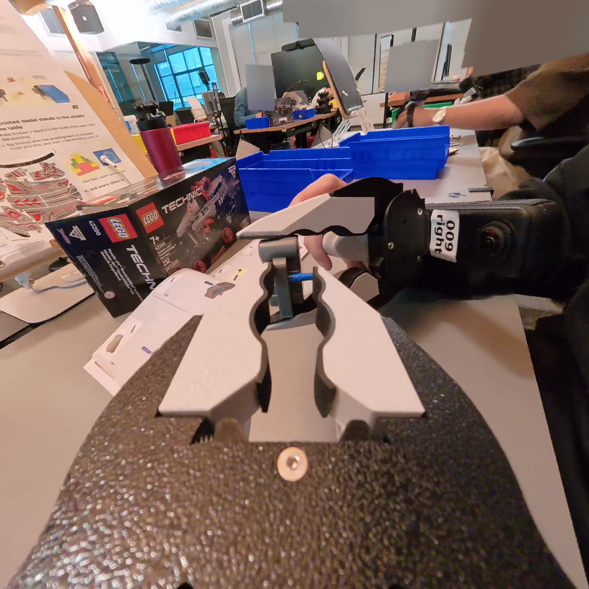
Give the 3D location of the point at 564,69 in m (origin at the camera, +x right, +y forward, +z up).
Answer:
(0.712, 0.652, 0.593)

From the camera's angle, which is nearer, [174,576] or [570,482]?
[174,576]

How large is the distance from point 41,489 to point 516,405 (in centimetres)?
37.8

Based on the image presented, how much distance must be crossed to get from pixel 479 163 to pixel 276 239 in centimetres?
89.3

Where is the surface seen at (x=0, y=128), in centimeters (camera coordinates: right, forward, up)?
(-37.5, 31.5, 21.2)

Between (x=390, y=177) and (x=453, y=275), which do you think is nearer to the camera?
(x=453, y=275)

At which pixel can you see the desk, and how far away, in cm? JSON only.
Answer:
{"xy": [446, 334], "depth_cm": 26.0}

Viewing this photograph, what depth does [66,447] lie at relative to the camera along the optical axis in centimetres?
21.5

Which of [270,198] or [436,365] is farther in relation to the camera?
[270,198]

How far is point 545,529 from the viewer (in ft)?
0.47

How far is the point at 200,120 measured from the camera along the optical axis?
4943 millimetres

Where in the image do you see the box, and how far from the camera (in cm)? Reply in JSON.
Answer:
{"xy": [149, 229], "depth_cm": 31.5}

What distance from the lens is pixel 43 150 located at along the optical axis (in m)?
0.34

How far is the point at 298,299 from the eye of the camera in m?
0.16

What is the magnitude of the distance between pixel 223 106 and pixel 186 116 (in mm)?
2055

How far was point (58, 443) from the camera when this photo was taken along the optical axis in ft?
0.72

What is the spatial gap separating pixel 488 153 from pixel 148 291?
1.27m

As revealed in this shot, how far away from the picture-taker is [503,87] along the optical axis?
1356 millimetres

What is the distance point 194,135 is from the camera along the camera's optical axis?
195.1 centimetres

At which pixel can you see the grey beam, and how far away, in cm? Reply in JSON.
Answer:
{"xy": [282, 277], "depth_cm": 14.6}
